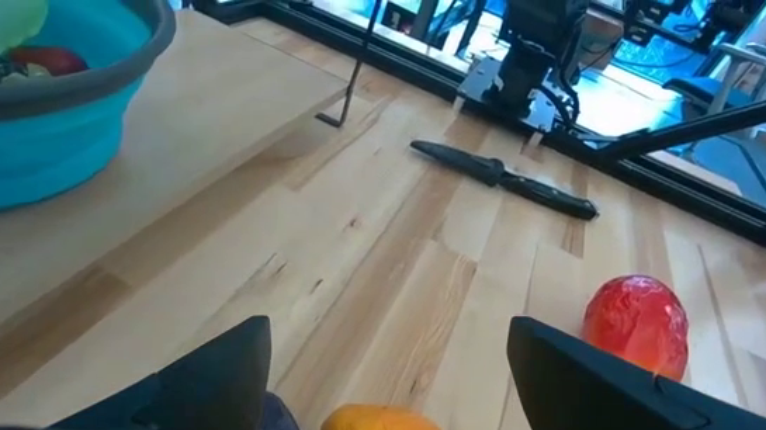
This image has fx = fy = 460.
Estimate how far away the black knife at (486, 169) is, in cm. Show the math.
Real span: about 19.3 cm
Edge pixels: (421, 140), (593, 217)
Span in pixels = sqrt((593 - 421)^2 + (217 - 140)^2) = 188 px
Depth = focal length * real span / span in pixels = 460 * 19.3 / 188 = 47.2 cm
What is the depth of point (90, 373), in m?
0.222
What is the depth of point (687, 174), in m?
0.594
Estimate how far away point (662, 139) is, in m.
0.535
